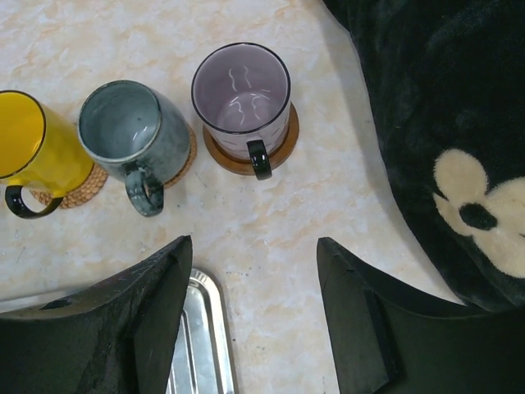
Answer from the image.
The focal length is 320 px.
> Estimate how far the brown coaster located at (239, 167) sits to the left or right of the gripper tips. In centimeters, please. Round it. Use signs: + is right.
-2
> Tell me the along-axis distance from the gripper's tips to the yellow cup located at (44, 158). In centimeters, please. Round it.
14
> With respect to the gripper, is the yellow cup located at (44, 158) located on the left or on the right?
left
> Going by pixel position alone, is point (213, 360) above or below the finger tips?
Below.
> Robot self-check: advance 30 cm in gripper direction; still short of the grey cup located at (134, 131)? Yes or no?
No.
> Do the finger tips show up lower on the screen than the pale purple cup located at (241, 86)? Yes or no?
Yes.
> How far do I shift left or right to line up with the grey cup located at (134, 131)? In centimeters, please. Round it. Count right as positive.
-14
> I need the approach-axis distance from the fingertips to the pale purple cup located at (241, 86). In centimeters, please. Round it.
23
